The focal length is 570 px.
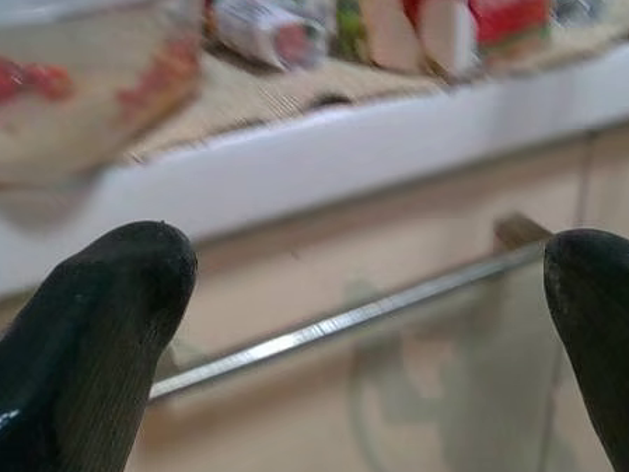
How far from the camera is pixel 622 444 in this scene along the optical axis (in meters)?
0.08

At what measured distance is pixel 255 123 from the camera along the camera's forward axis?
0.728ft

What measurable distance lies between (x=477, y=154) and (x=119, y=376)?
8.49 inches

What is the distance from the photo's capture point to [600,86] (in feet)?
0.89

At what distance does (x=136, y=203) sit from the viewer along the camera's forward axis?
205 mm

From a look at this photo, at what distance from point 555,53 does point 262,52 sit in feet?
0.46

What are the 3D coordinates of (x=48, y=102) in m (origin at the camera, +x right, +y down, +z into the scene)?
(-0.084, -0.042, 0.177)

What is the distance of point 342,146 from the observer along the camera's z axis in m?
0.23

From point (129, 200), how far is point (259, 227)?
0.187 feet

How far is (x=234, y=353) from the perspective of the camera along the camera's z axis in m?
0.26

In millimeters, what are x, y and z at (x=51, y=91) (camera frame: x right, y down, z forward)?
(-83, -45, 177)

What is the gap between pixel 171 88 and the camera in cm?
23.0

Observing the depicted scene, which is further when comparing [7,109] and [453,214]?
[453,214]

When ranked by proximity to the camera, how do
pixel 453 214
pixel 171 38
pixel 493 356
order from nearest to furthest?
pixel 171 38, pixel 453 214, pixel 493 356

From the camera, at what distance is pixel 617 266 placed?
0.08 meters

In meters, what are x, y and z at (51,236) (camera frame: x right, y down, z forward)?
(-0.091, 0.000, 0.197)

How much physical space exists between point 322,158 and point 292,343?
0.289ft

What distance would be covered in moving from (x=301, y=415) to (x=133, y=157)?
17.9 centimetres

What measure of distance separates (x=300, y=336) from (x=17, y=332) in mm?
206

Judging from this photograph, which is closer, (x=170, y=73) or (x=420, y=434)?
(x=170, y=73)

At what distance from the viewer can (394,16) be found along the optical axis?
0.22 meters

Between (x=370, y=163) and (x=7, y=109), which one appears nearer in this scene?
(x=7, y=109)

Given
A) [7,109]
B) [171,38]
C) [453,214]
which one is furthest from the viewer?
[453,214]
